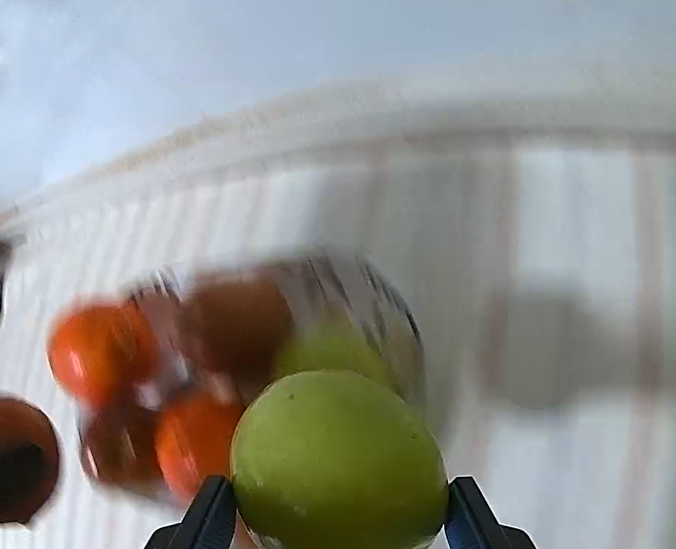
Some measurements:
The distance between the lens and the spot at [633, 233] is twenty centimetres.
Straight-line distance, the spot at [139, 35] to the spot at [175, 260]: eighteen centimetres.
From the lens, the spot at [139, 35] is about twenty-three centimetres away.
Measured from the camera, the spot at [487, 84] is twenty-three centimetres away.
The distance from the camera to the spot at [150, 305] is thirty-one centimetres.
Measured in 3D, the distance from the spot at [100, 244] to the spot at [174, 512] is twenty-eight centimetres.
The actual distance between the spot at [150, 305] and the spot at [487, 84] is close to twenty-six centimetres.
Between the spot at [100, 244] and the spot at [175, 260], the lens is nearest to the spot at [175, 260].
